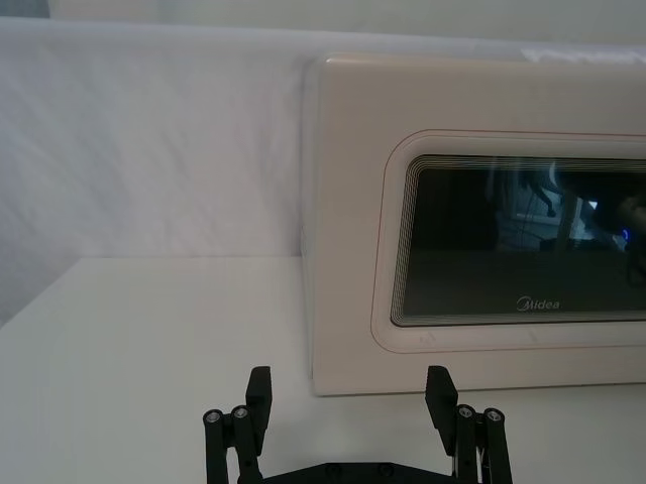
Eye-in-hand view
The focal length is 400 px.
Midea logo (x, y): (x=537, y=304)
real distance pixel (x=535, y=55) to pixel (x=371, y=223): 41.1 cm
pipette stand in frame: no
